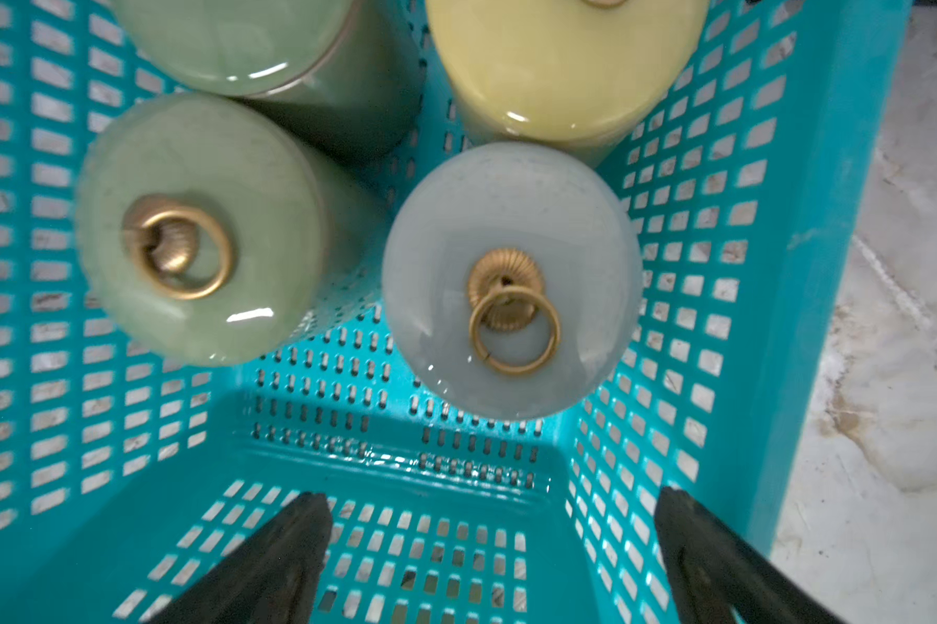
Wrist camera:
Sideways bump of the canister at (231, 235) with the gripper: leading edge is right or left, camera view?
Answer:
Left
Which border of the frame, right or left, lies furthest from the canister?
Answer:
Right
